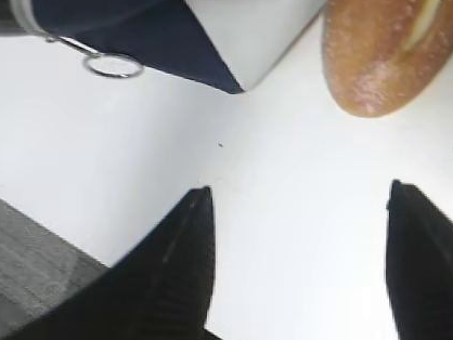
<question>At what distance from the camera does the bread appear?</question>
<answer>22.1 cm</answer>
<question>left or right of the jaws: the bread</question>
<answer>right</answer>
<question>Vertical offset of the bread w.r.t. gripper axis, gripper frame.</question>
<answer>up 1.4 cm</answer>
